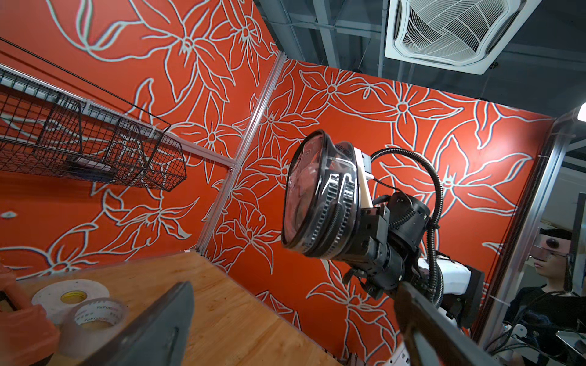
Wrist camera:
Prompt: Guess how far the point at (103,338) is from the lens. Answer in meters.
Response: Looks like 0.384 m.

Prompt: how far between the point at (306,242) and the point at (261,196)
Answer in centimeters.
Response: Roughly 77.5 cm in a straight line.

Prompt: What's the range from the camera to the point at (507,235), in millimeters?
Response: Around 621 mm.

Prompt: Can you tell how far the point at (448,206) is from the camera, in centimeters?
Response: Depth: 68.1 cm.

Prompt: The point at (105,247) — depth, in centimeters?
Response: Roughly 60.4 cm from the viewpoint.

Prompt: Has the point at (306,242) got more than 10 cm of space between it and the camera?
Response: Yes.

